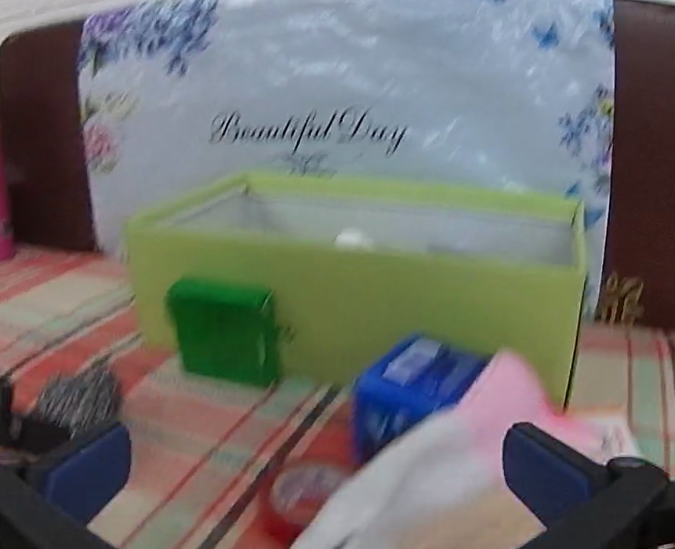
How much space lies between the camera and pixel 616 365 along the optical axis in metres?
0.346

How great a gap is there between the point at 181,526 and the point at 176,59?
0.397 m

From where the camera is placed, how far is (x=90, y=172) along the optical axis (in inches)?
21.79

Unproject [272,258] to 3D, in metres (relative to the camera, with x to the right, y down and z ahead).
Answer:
(-0.036, -0.009, 0.320)

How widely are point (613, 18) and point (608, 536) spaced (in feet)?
1.279

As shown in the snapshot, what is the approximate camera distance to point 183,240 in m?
0.340

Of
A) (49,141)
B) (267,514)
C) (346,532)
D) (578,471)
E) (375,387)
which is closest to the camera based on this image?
(578,471)

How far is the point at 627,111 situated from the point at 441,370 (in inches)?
9.91

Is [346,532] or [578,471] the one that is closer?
[578,471]

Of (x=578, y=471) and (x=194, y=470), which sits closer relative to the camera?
(x=578, y=471)

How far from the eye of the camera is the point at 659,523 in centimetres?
7.5

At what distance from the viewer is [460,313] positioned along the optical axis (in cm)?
28.8

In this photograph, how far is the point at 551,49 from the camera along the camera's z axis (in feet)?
1.228

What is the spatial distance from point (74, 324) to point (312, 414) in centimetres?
21.8

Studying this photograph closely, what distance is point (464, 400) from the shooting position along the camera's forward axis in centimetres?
22.1

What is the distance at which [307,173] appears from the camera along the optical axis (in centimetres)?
47.3

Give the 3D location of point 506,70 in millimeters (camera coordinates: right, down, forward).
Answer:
(122, -147, 390)

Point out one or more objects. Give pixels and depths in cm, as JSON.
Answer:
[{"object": "lime box", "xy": [368, 285], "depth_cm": 30.3}]
